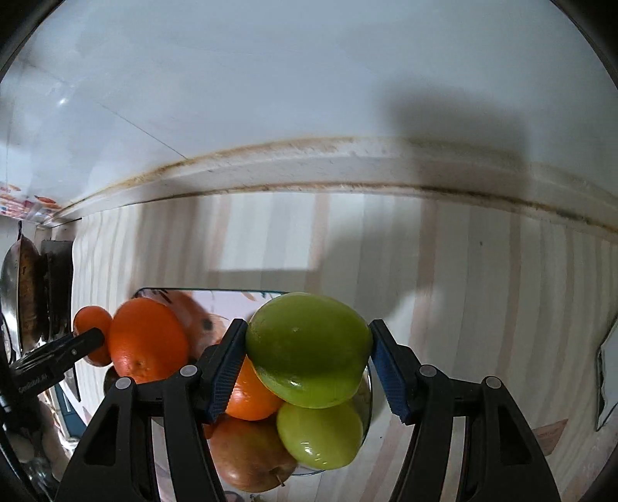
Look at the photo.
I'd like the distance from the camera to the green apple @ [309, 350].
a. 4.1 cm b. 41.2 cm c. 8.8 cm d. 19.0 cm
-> c. 8.8 cm
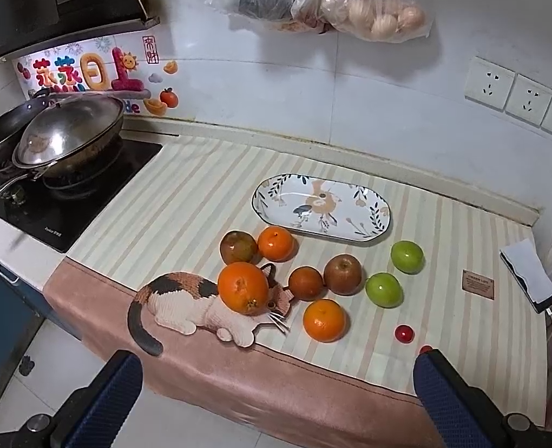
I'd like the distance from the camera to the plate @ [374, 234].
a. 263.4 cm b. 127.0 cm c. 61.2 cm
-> c. 61.2 cm
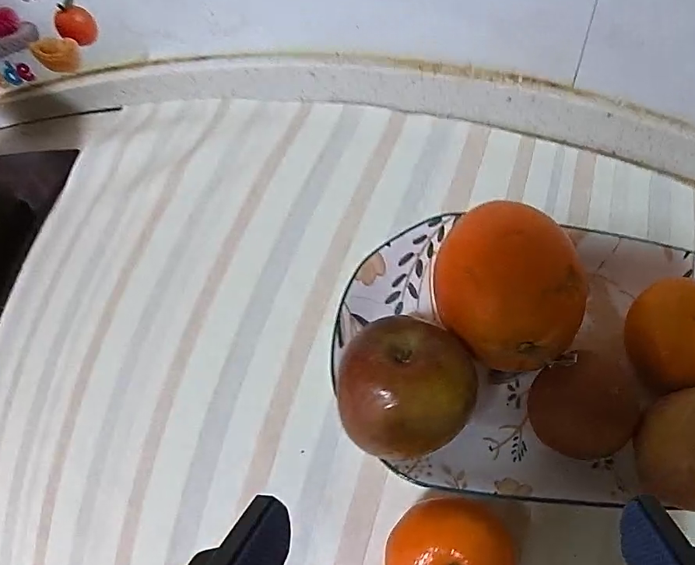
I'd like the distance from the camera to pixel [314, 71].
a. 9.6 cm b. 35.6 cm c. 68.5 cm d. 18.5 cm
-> b. 35.6 cm
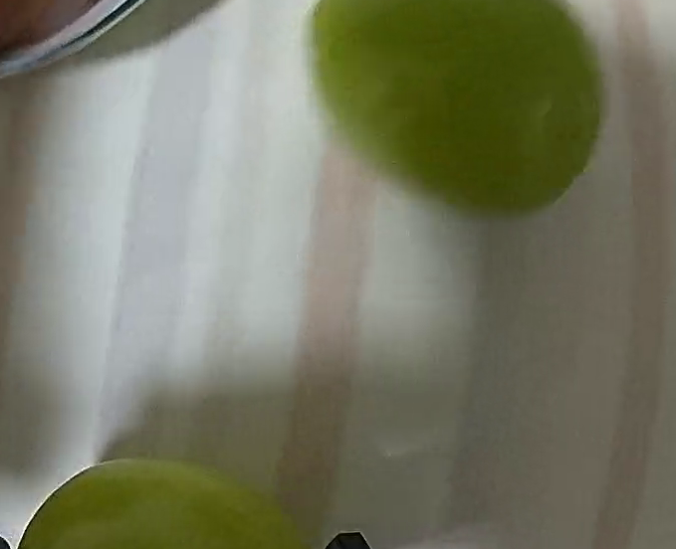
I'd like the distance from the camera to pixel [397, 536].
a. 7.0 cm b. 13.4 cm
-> b. 13.4 cm
